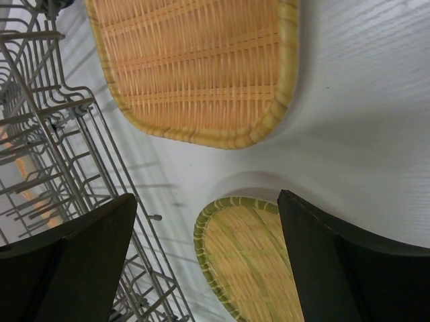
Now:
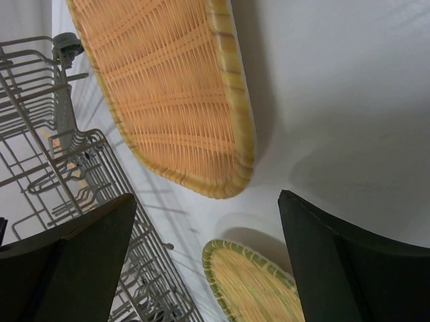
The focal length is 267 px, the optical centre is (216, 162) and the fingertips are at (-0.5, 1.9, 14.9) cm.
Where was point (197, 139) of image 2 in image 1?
[214, 92]
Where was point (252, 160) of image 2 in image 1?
[289, 98]
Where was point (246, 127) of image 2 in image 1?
[292, 62]
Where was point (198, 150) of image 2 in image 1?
[215, 103]
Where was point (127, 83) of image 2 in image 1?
[130, 38]
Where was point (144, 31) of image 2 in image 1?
out of view
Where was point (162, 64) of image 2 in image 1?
[182, 16]
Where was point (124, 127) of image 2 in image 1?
[117, 88]
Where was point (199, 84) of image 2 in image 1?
[230, 32]
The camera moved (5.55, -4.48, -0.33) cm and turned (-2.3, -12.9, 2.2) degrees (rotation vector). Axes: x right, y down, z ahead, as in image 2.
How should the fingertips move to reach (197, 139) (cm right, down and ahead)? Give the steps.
Same point in image 1: (214, 92)
Lens distortion: small
Without the rotation = (214, 92) rotated by (2.3, 12.9, -2.2) degrees = (272, 78)
Disparity in x = 272 - 197 = 75 px
Pixels from centre = 272 - 216 = 56 px
Depth = (focal length × move right - pixels from centre × move ahead) / disparity = (267 × 5.55 - 56 × (-0.33)) / 75 = (1481.85 - (-18.48)) / 75 = 1500.33 / 75 = 20.0 cm
Right of the camera = (x - centre x) × depth / focal length = (197 - 216) × 20.0 / 267 = -1.4 cm
Down from the camera = (y - centre y) × depth / focal length = (139 - 162) × 20.0 / 267 = -1.7 cm
Offset = (right, down, depth) - fingertips = (-1.4, -1.7, 20.0) - (-0.5, 1.9, 14.9) = (-0.9, -3.6, 5.1) cm
Is that point where the fingertips would close? no
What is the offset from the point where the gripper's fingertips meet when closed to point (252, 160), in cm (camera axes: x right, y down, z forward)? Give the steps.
Same point in image 1: (289, 98)
Lens distortion: small
Without the rotation = (289, 98) rotated by (2.3, 12.9, -2.2) degrees = (357, 76)
Disparity in x = 357 - 252 = 105 px
Pixels from centre = 357 - 216 = 141 px
Depth = (focal length × move right - pixels from centre × move ahead) / disparity = (267 × 5.55 - 141 × (-0.33)) / 105 = (1481.85 - (-46.53)) / 105 = 1528.38 / 105 = 14.6 cm
Right of the camera = (x - centre x) × depth / focal length = (252 - 216) × 14.6 / 267 = 2.0 cm
Down from the camera = (y - centre y) × depth / focal length = (160 - 162) × 14.6 / 267 = -0.1 cm
Offset = (right, down, depth) - fingertips = (2.0, -0.1, 14.6) - (-0.5, 1.9, 14.9) = (2.5, -2.0, -0.3) cm
Is that point where the fingertips would close? maybe
